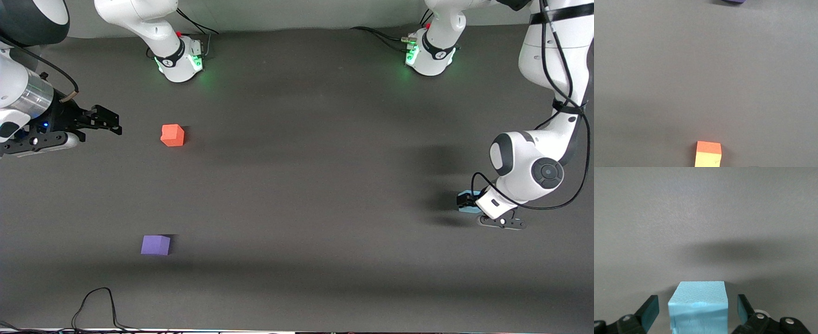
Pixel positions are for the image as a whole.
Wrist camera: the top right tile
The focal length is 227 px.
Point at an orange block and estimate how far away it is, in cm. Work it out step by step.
Position in the image: (708, 158)
Edge pixels: (695, 157), (720, 160)
Size in pixels = sqrt((720 - 695)^2 + (160 - 157)^2) = 25 px
Actual size ≈ 6.0 cm
Distance from the camera = focal length * actual size / size in pixels = 227 * 6.0 / 25 = 54.5 cm
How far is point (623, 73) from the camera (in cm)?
56.4
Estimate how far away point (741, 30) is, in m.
0.52
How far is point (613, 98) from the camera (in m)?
0.58
